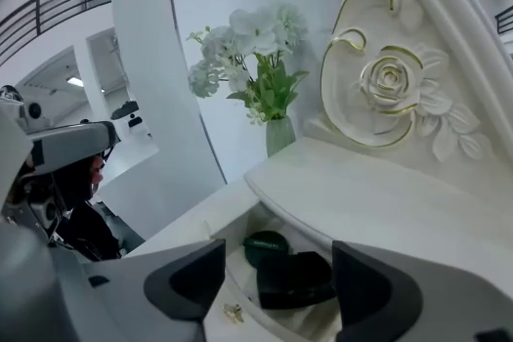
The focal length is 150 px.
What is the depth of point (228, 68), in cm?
11.4
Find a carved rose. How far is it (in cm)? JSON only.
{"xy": [389, 82], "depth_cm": 10.4}
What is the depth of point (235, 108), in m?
0.435
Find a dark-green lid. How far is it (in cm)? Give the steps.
Location: (264, 244)
Opposite edges: (245, 255), (284, 237)
Size in the image = √((284 − 245)² + (255 − 237)²) = 43 px
Real size ≈ 5.3 cm
Depth = focal length × real size / size in the image = 150 × 5.3 / 43 = 18.5 cm
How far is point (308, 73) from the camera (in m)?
0.192
